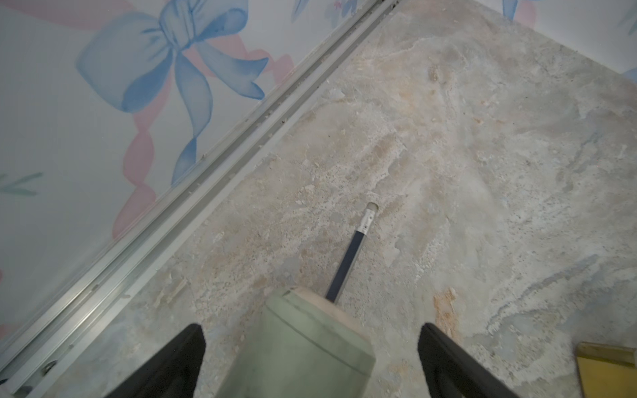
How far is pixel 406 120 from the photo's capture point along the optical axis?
0.797ft

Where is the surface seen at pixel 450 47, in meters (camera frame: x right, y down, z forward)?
(0.166, -0.178, 0.293)

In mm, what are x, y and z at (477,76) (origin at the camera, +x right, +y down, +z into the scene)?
(189, -136, 278)

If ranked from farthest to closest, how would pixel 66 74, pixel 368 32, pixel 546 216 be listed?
pixel 368 32 > pixel 546 216 > pixel 66 74

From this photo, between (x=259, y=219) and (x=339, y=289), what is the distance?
84 mm

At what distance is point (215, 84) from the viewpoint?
21.9 cm

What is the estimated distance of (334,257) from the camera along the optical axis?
0.184m

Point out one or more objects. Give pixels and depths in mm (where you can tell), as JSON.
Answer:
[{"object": "dark blue pencil", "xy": [346, 264], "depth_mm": 182}, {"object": "marble-patterned counter", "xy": [448, 173], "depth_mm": 224}, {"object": "pale green plastic pencil sharpener", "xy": [290, 355]}]

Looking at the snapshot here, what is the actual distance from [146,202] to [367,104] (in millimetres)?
246

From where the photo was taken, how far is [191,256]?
0.570 feet

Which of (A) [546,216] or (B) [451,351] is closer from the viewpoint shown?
(B) [451,351]

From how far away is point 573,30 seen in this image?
0.331 metres

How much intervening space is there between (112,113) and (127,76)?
0.027m

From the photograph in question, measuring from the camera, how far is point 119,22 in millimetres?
135

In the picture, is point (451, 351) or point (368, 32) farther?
point (368, 32)

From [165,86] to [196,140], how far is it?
0.063 meters

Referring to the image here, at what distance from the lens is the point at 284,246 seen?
183mm

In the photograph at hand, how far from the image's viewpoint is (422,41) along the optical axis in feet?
0.961
